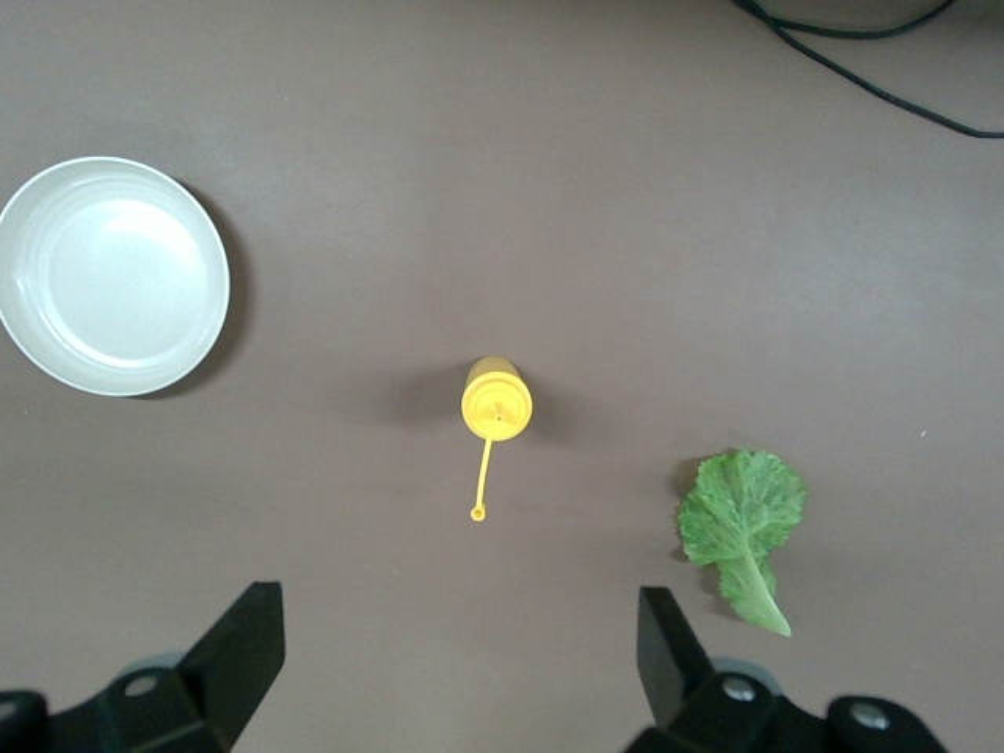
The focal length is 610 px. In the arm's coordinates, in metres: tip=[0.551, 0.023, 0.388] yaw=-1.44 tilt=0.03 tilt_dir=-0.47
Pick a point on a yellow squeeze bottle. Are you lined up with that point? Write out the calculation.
Yellow squeeze bottle: pixel (496, 407)
Where the gripper would land: (480, 435)
Error right in the image: about 0.011 m
Error up in the image: about 0.020 m
Image right, in the arm's axes = (cos(yaw), sin(yaw)) = (cos(-1.44), sin(-1.44)) = (0.130, -0.991)
Image up, in the arm's axes = (-sin(yaw), cos(yaw)) = (0.991, 0.130)
Move = error right * image right + error up * image up = 0.011 * (0.130, -0.991) + 0.020 * (0.991, 0.130) = (0.021, -0.008) m
New position = tip + move = (0.551, 0.023) + (0.021, -0.008) = (0.572, 0.015) m
Distance to move = sqrt(0.021^2 + (-0.008)^2) = 0.022 m
Lined up (within 0.02 m)? 0.022 >= 0.02, so no
